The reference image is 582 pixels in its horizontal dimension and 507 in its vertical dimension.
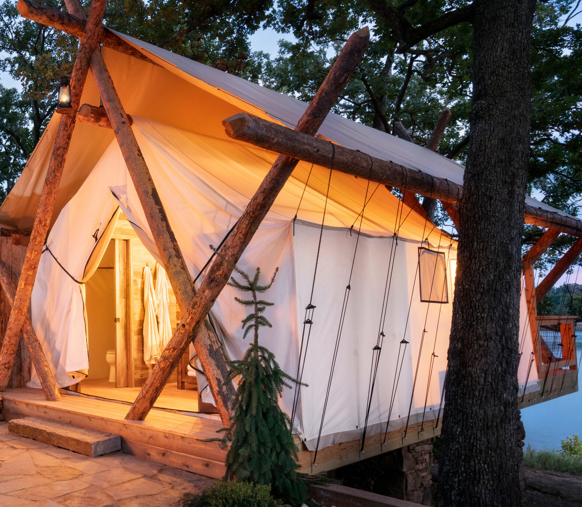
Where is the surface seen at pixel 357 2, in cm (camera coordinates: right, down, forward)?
(91, -353, 794)

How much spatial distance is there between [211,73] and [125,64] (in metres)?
1.01

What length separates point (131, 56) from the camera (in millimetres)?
4774

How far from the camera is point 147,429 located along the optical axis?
422cm

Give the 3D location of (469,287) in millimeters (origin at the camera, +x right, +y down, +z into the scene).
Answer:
(1208, 236, 3934)

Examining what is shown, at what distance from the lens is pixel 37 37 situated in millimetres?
11905

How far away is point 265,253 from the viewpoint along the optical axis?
398cm

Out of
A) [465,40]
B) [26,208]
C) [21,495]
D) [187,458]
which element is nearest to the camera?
[21,495]

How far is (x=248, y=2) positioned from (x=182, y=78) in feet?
7.78

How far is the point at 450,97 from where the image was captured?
9857 mm

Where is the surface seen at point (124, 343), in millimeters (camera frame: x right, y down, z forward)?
(-2065, 1112, 6614)

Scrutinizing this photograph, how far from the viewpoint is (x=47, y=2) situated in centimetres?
1233

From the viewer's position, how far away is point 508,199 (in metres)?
3.96

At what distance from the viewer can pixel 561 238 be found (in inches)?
357

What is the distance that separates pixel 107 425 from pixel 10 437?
3.85 ft

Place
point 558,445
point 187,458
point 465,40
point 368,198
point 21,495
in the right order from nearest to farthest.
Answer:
point 21,495, point 187,458, point 368,198, point 465,40, point 558,445

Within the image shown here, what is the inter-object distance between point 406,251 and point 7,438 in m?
4.11

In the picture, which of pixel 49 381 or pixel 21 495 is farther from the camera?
pixel 49 381

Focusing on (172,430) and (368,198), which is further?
(368,198)

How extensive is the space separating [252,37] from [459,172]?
440cm

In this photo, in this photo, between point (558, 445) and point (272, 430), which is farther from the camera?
point (558, 445)

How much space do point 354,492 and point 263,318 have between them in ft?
3.61

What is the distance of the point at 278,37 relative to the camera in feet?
36.2
